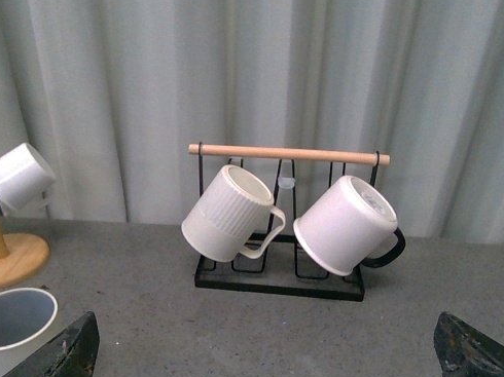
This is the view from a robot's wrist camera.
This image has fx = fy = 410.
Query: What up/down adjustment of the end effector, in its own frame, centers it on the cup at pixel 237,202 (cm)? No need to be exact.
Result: down: 14 centimeters
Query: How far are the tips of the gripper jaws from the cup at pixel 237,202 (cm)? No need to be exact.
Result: 37 centimeters
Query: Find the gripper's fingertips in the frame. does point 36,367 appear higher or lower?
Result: lower
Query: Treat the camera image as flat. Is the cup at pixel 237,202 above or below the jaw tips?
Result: above
